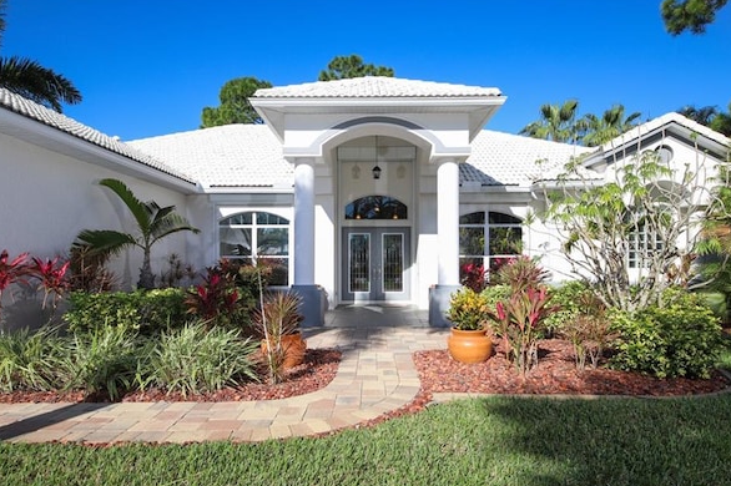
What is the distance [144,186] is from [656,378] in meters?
12.3

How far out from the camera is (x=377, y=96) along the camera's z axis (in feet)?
32.0

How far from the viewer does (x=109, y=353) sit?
233 inches

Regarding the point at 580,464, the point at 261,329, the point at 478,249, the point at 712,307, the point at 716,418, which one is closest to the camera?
the point at 580,464

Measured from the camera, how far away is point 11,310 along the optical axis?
7.15 m

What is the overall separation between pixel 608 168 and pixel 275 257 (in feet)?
36.7

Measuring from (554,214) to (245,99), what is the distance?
30.9m

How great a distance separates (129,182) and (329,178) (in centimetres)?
572

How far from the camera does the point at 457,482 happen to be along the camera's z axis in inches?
131

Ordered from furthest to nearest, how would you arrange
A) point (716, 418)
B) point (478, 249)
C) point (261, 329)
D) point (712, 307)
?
1. point (478, 249)
2. point (712, 307)
3. point (261, 329)
4. point (716, 418)

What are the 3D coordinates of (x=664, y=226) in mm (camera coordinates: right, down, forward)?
(5625, -317, 7885)

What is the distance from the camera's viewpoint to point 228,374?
5736 mm

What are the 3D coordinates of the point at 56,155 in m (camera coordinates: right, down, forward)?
(-6.16, -1.75, 8.41)

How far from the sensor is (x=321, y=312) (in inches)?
414

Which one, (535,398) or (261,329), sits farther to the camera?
(261,329)

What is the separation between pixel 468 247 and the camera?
14271 mm

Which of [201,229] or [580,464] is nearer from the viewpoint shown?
[580,464]

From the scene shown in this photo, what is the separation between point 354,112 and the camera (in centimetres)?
1016

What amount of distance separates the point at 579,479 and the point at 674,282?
6091 millimetres

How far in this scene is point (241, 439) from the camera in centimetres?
421

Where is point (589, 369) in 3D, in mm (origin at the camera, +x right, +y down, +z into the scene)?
(3427, 1938, 6374)

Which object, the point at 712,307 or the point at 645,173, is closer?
the point at 645,173

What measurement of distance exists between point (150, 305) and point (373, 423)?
5.27 m
